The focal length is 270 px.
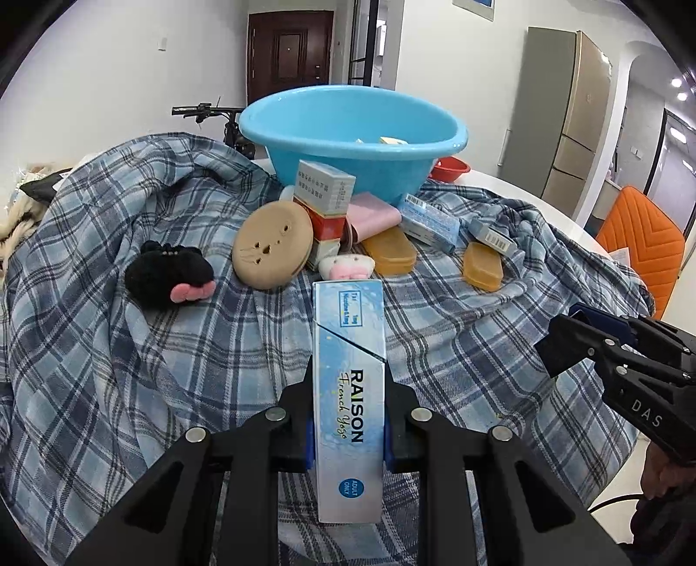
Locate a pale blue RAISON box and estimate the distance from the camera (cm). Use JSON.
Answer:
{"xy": [348, 348], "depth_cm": 8.0}

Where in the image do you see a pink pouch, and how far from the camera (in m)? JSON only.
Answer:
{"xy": [374, 217], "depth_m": 0.246}

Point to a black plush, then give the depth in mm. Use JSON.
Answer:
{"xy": [168, 272], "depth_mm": 149}

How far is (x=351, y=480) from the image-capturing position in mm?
73

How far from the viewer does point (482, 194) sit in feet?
1.16

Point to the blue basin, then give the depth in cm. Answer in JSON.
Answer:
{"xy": [392, 174], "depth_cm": 25.8}

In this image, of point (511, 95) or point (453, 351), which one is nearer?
point (453, 351)

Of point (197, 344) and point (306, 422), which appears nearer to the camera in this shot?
point (306, 422)

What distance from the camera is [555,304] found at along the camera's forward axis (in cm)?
22.9

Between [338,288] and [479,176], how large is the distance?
64.2 centimetres

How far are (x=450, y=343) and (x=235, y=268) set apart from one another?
188mm

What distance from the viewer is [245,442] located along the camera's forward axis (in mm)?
63

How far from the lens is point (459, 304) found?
0.716 feet

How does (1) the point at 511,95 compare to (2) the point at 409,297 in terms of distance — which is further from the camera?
(1) the point at 511,95

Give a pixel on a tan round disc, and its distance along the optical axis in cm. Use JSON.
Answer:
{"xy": [272, 246], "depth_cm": 21.6}

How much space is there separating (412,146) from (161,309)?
26.0 centimetres

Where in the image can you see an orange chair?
[640,244]

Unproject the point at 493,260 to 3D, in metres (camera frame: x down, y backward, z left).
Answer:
(-0.036, -0.253, -0.155)

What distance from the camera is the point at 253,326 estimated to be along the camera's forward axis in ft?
0.64

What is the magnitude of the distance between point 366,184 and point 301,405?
245 millimetres

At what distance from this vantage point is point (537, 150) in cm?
127.7

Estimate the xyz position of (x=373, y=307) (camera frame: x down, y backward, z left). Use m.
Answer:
(0.004, -0.084, -0.008)

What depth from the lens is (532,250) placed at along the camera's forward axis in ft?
0.88
